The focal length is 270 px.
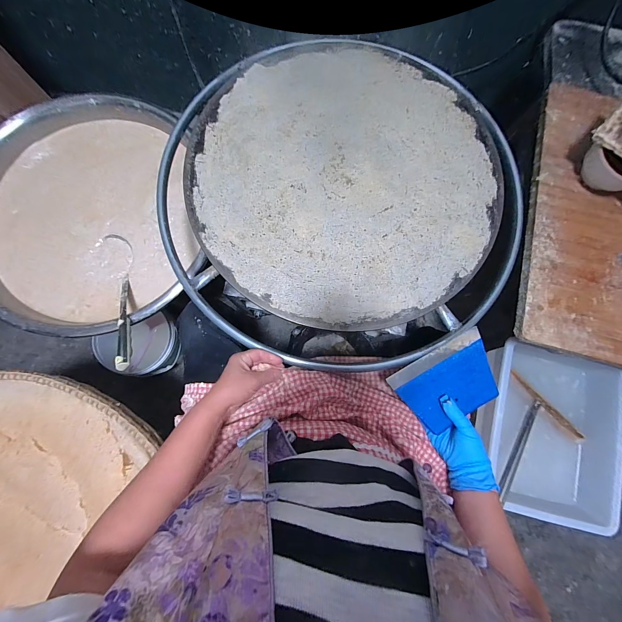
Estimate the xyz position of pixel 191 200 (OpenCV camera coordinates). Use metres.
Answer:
(-0.210, -0.194, 0.475)

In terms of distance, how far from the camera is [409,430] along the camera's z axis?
48.3 cm

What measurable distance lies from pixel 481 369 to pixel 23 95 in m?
1.382

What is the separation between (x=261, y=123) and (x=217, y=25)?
2.010 ft

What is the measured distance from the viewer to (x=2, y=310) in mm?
584

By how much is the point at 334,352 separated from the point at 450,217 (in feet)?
1.789

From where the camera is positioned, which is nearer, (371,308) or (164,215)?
(371,308)

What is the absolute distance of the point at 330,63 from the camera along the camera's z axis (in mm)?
534

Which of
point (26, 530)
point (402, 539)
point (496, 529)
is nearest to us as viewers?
point (402, 539)

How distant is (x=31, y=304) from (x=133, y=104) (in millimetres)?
549

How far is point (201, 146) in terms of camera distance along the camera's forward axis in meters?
0.494

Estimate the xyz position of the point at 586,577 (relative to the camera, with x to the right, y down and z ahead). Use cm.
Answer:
(93.0, 90.0, 91.2)

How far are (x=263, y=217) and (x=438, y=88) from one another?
44.3cm

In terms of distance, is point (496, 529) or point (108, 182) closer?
point (496, 529)

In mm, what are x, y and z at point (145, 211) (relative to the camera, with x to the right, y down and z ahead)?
(-413, -248, 675)

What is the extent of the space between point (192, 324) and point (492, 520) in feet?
1.891

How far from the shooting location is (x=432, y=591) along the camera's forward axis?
0.584 feet

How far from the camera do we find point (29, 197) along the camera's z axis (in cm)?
66.9

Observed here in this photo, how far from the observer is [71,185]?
0.671 metres

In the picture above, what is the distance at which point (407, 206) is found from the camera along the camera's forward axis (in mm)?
491

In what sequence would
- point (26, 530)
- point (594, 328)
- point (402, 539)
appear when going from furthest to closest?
point (26, 530) → point (594, 328) → point (402, 539)

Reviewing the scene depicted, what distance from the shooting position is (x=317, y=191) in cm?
48.9

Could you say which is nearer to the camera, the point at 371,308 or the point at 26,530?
the point at 371,308
